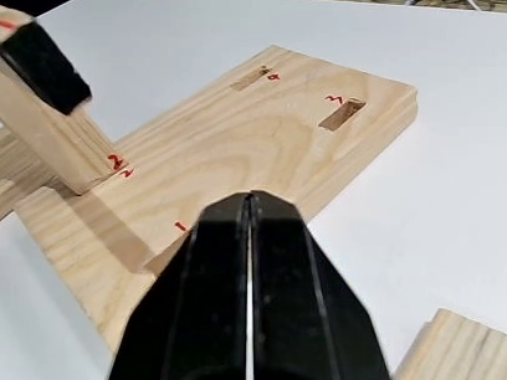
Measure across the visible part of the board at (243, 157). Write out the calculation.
Real span ≈ 22.4 cm
Edges: (62, 278), (367, 75)
Span in the image = √((367 - 62)² + (278 - 75)²) = 366 px
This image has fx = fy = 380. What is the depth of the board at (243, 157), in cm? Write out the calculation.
Distance = focal length · real span / span in the image = 380 · 22.4 / 366 = 23.3 cm
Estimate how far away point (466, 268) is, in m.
0.18
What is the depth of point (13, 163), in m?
0.28
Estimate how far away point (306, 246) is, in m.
0.08
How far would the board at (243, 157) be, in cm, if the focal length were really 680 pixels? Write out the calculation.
Distance = focal length · real span / span in the image = 680 · 22.4 / 366 = 41.6 cm
